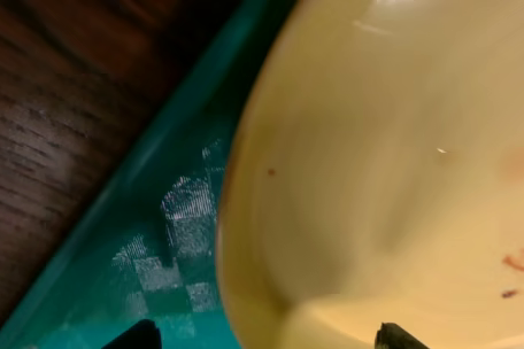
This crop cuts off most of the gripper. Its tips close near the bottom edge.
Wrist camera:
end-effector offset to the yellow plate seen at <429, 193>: right 4 cm / up 3 cm / forward 2 cm
